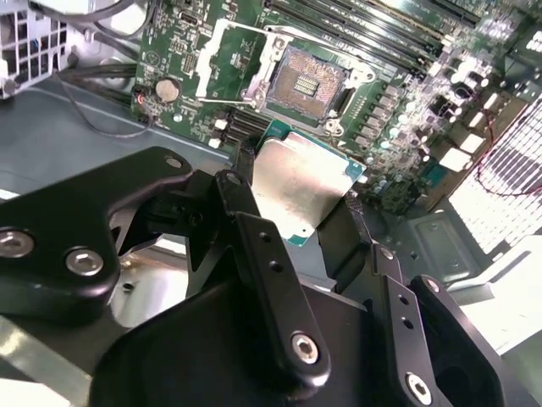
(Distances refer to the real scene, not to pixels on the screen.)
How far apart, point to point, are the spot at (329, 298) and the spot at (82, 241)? 0.06 meters.
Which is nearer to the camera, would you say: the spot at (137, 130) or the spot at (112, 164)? The spot at (112, 164).
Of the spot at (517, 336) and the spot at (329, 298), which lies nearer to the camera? The spot at (329, 298).
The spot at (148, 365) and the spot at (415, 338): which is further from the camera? The spot at (415, 338).
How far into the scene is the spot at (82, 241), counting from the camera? 0.07 meters.
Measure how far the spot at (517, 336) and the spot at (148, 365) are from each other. 0.67 meters.
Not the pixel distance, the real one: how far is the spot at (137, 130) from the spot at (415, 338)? 0.29 meters.
